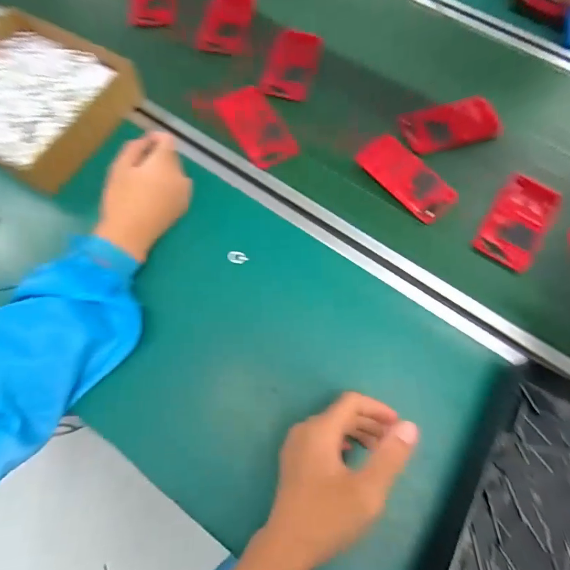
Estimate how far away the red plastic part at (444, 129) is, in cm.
51.3
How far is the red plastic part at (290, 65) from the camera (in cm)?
54.9
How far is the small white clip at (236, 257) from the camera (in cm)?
44.8
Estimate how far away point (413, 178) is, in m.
0.477
